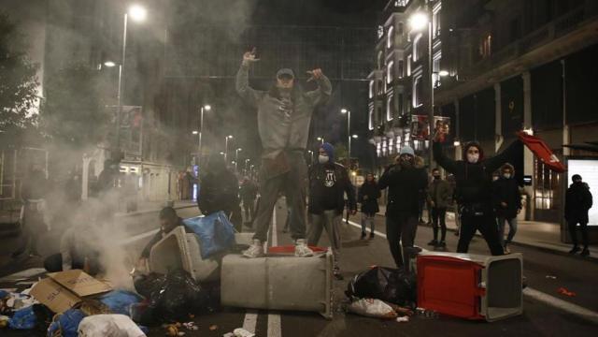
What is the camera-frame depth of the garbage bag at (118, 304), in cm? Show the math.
Edges: (101, 296), (139, 302)
Actual size parallel to the image plane ~ 33.7 cm
Apparent size = sqrt((139 - 101)**2 + (302 - 296)**2) = 38 px
Focal length ~ 460 px
Distance = focal length * actual size / apparent size = 460 * 33.7 / 38 = 407.9 cm
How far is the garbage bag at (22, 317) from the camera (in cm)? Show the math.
Edges: (8, 319), (36, 319)
Actual size parallel to the image plane ~ 23.2 cm
Apparent size = 36 - 8 = 28 px
Distance = focal length * actual size / apparent size = 460 * 23.2 / 28 = 381.1 cm
